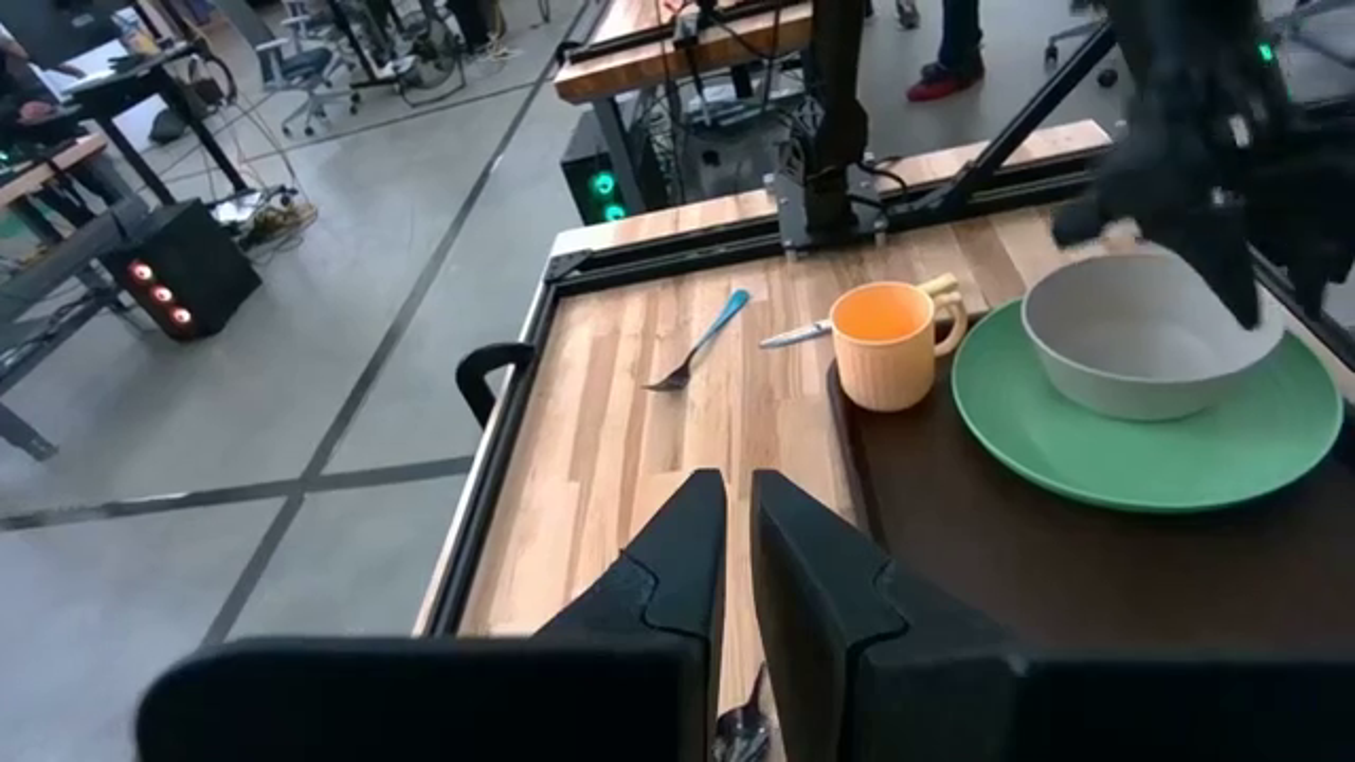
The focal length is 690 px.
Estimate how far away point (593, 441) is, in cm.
70.4
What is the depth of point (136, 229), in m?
3.09
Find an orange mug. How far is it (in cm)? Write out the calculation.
Location: (881, 316)
Opposite edges: (893, 282), (911, 406)
Size in pixels = sqrt((911 - 893)**2 + (406 - 282)**2) = 125 px
Physical size ~ 11.1 cm
Distance = focal length * physical size / size in pixels = 690 * 11.1 / 125 = 61.3 cm
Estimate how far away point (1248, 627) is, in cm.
42.0
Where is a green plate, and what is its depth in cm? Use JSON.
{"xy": [1193, 464], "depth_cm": 49.7}
